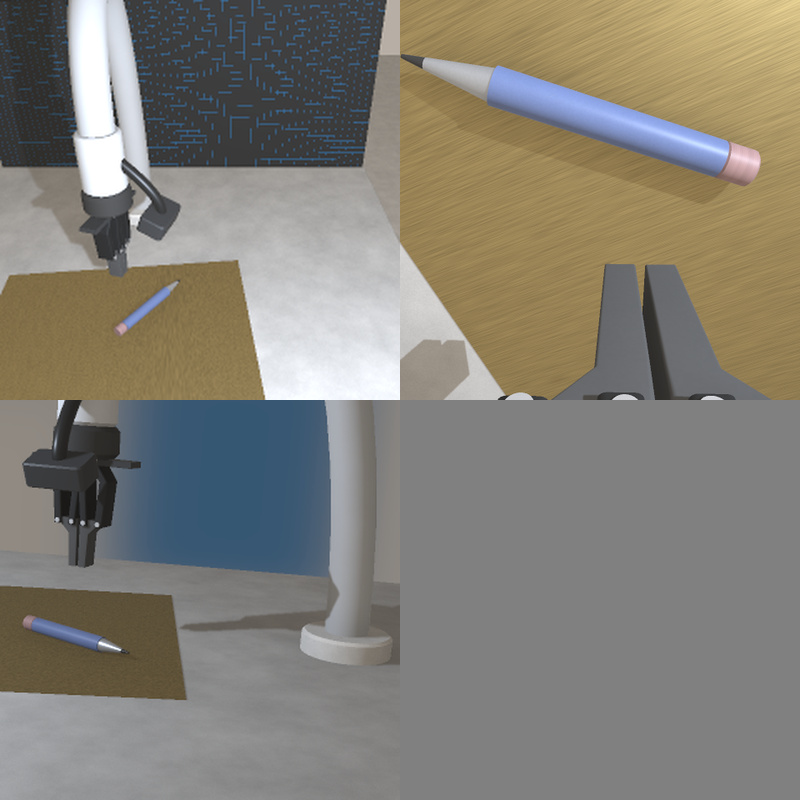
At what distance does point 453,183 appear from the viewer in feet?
0.529

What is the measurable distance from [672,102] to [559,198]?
60mm

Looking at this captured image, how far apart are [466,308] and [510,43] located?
0.399 ft

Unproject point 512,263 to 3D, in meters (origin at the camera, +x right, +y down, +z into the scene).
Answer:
(-0.040, 0.029, 0.176)

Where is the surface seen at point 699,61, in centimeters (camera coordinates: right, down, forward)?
(3.7, -5.1, 14.3)

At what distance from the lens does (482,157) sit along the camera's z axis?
0.157 metres

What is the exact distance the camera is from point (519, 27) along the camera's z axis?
0.139m

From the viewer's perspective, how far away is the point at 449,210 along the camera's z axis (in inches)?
6.53

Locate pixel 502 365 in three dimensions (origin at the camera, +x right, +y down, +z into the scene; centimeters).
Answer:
(-5.0, 8.5, 19.8)

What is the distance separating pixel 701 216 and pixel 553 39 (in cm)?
9.3

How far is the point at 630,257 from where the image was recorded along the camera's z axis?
17.5 centimetres

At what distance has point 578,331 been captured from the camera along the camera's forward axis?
19.0 cm

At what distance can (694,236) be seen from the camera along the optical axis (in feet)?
0.560

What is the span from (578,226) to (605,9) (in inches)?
3.36

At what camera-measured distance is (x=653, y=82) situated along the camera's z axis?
0.146 meters

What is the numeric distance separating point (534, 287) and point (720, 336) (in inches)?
3.69

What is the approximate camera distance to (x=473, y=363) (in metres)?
0.199
